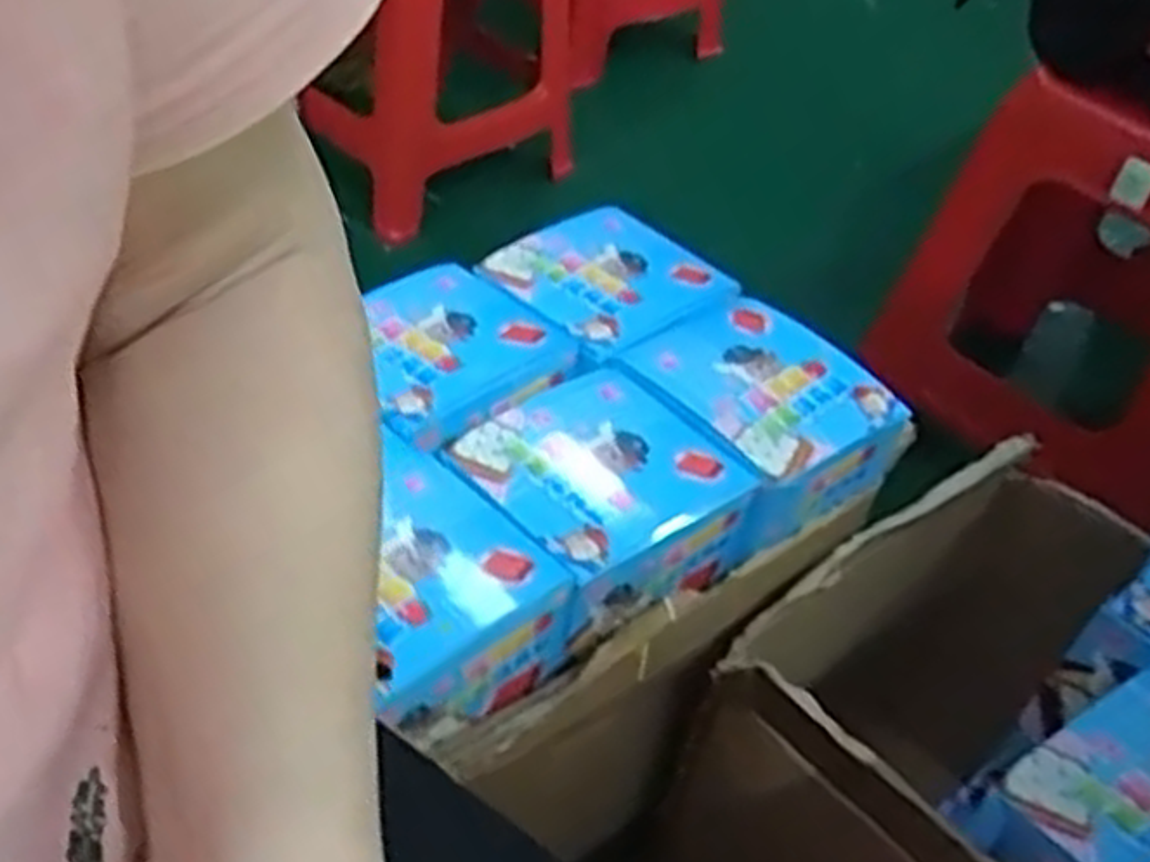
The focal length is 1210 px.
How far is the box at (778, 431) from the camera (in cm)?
89.6
